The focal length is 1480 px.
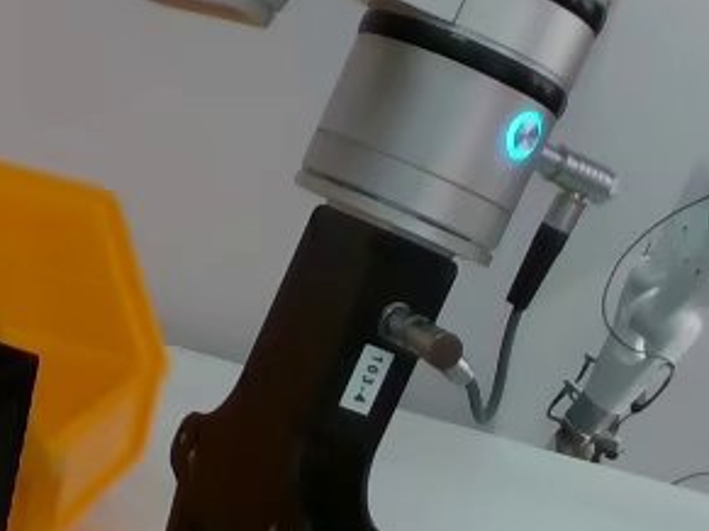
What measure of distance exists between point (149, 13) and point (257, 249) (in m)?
0.140

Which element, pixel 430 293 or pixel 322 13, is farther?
pixel 322 13

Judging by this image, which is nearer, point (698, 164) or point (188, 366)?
point (188, 366)

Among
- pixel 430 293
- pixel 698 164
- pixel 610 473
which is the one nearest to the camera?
pixel 430 293

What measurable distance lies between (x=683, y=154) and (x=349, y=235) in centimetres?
187.9

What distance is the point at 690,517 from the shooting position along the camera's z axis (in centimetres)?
73.4

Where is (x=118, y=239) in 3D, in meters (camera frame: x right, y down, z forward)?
(-0.088, -0.010, 0.552)

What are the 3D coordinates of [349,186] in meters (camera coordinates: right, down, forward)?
(-0.001, -0.019, 0.358)

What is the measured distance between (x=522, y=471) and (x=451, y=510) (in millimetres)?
92

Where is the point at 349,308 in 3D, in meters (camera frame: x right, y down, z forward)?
(-0.001, 0.010, 0.356)

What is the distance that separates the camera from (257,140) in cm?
81.6

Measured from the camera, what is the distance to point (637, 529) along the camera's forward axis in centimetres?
69.3

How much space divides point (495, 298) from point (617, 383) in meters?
1.111

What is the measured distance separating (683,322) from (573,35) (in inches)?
61.03

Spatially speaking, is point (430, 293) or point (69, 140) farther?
point (69, 140)

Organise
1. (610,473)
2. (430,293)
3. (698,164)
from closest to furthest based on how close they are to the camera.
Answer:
(430,293) → (610,473) → (698,164)

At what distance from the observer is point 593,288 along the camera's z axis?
2211 millimetres

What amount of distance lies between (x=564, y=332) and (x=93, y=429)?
179.6cm

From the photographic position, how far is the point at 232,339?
83.9 centimetres

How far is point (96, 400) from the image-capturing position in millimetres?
495

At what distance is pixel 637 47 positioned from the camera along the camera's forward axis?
2199 mm

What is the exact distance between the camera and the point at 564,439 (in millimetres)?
1987

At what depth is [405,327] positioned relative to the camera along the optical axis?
0.355 meters
